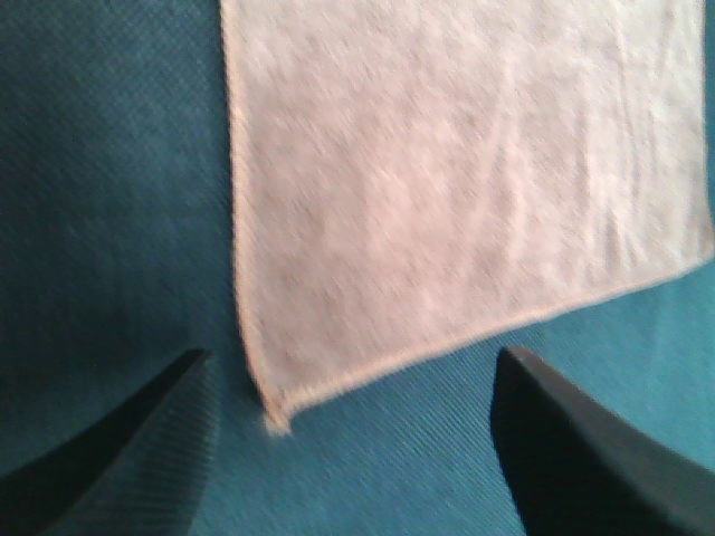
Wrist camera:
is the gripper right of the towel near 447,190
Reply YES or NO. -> NO.
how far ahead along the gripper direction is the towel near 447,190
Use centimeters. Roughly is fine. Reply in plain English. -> The axial distance from the jaws to the towel near 447,190 is 9 cm.
